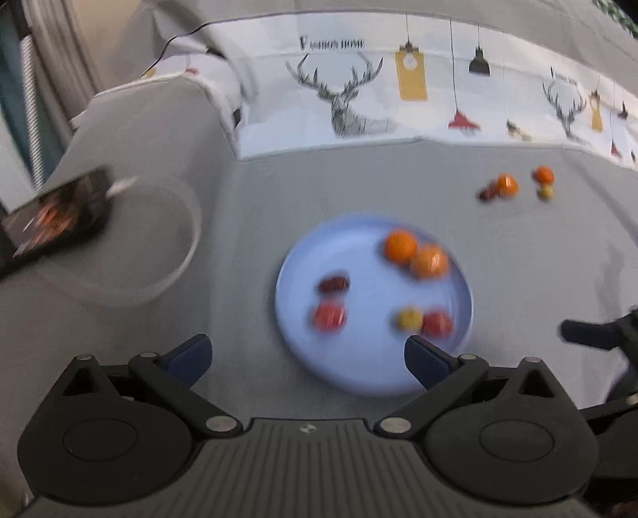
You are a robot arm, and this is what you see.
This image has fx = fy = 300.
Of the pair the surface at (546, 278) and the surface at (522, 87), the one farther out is the surface at (522, 87).
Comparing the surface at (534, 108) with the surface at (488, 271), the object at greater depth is the surface at (534, 108).
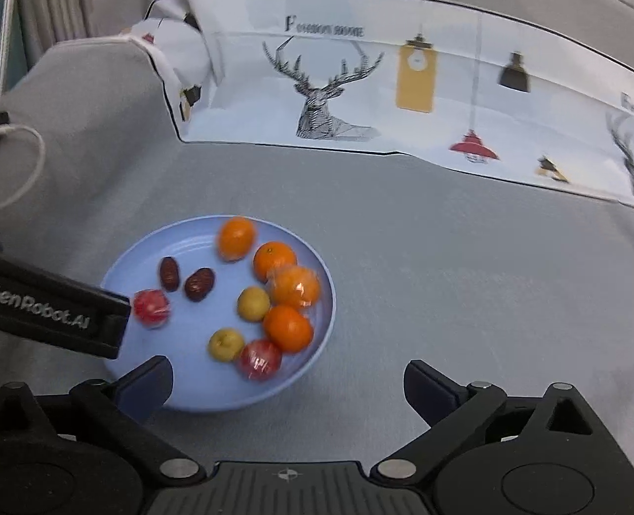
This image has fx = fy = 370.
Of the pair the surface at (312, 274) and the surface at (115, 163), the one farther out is the surface at (115, 163).
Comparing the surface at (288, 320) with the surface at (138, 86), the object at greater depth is the surface at (138, 86).
